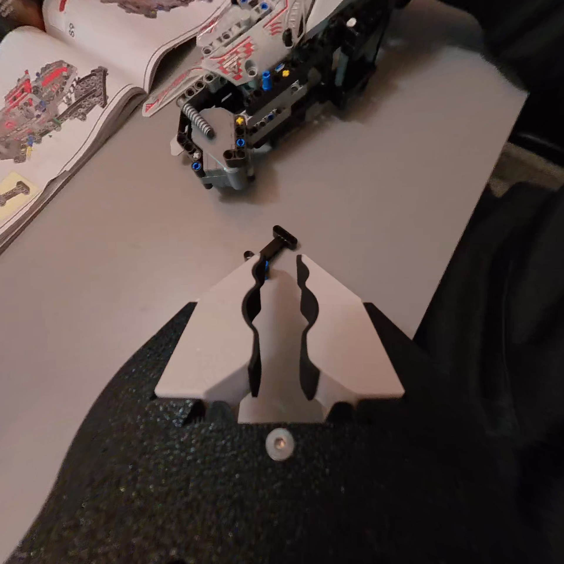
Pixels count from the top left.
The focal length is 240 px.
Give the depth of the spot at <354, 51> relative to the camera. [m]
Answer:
0.162 m
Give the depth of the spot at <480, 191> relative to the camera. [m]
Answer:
0.202 m
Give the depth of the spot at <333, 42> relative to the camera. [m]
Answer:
0.162 m
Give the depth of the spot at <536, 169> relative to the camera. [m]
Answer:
0.256 m
